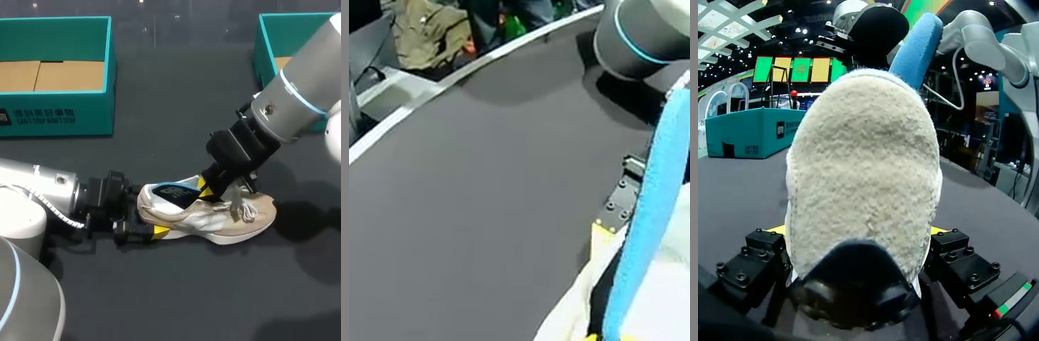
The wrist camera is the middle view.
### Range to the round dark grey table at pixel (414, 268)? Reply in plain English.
Seen from the camera, the round dark grey table at pixel (414, 268) lies at a depth of 252 mm.

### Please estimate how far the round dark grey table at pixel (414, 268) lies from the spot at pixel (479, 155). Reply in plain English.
Going straight from the round dark grey table at pixel (414, 268) to the spot at pixel (479, 155) covers 140 mm.

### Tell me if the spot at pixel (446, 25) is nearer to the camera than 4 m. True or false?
True.

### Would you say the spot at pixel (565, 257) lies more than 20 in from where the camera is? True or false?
False.

